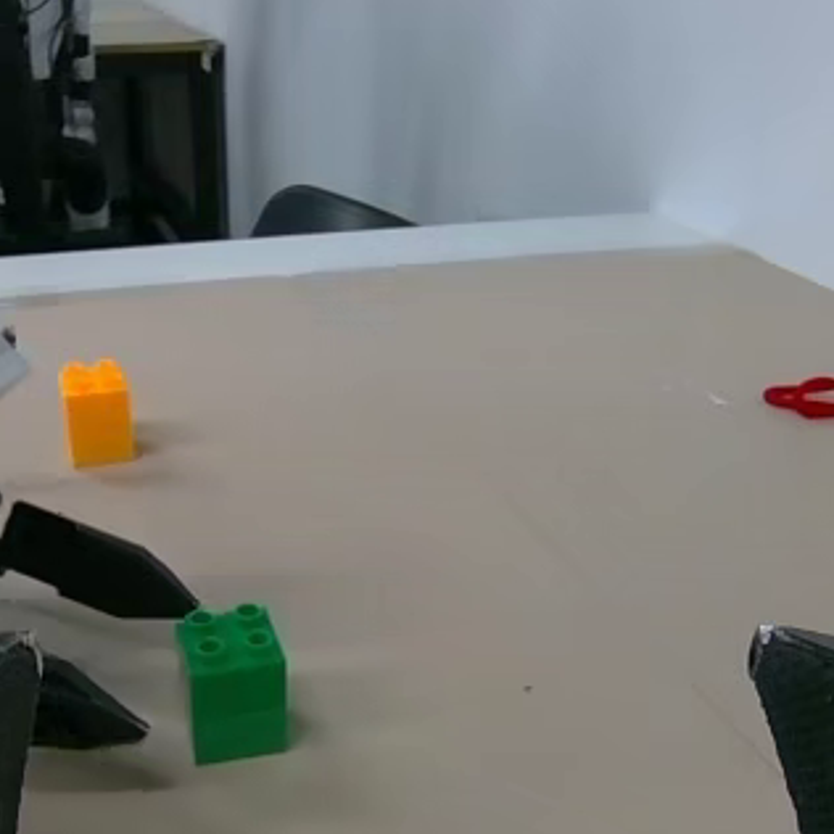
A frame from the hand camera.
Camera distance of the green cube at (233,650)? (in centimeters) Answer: 32 cm
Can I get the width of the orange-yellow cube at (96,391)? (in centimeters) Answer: 3 cm
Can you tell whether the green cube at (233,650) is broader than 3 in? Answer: no
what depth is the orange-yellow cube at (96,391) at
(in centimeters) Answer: 50 cm
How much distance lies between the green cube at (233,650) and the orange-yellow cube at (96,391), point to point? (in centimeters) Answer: 22 cm
